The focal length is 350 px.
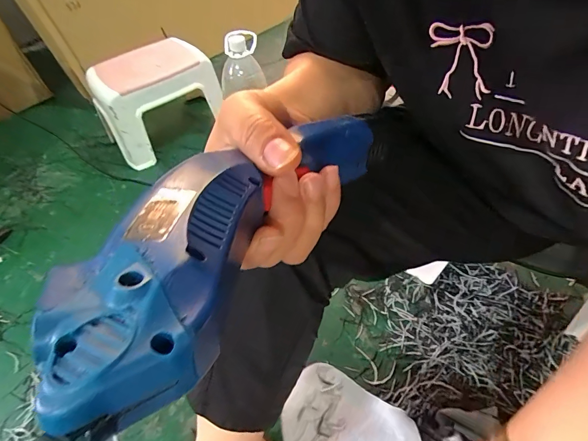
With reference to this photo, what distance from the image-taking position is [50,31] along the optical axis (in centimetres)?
103.5

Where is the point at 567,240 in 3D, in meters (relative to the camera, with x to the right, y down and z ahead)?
(0.231, 0.017, 0.295)

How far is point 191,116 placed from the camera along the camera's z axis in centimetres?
104.8

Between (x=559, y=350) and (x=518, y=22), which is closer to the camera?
(x=518, y=22)

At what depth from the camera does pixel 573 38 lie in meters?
0.179

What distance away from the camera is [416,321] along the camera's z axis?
2.003 ft

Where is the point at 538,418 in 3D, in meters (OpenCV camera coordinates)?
(0.202, 0.164, 0.289)

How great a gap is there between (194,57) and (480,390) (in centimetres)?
92.4

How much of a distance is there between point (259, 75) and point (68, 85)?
1060 millimetres

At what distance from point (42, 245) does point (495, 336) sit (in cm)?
94.6

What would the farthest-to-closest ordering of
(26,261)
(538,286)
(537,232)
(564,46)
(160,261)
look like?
(26,261) → (538,286) → (537,232) → (564,46) → (160,261)

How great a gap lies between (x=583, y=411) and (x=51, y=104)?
1.466 meters

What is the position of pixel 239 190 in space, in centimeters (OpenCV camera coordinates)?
(-2.2, -1.2, 14.2)

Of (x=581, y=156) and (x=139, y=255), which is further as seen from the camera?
(x=581, y=156)

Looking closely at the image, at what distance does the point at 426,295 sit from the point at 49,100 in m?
1.308

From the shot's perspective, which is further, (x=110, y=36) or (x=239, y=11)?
(x=239, y=11)

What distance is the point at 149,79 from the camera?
87.1cm

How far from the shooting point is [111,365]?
7.8 centimetres

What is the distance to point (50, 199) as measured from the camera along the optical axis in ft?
2.865

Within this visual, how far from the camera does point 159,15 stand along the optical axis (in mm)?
1144

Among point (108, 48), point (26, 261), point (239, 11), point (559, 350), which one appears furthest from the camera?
point (239, 11)

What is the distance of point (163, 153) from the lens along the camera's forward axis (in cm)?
95.3

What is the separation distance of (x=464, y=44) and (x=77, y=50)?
3.940ft
